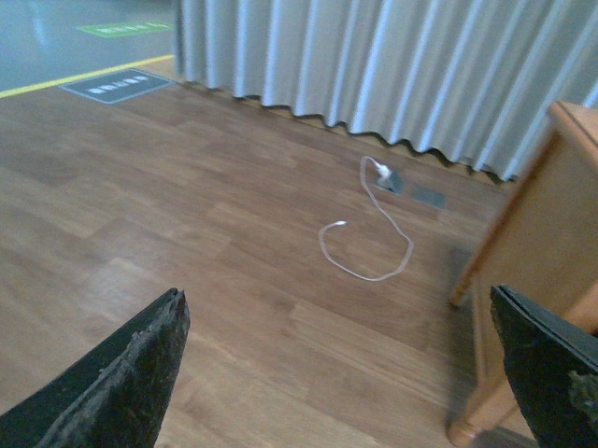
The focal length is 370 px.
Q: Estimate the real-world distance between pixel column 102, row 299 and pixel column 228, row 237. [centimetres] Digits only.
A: 35.2
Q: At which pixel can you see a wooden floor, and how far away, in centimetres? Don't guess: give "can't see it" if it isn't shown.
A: column 187, row 204, 112.0 cm
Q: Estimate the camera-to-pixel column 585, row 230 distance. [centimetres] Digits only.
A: 45.3
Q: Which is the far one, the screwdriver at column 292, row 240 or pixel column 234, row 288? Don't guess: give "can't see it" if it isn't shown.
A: can't see it
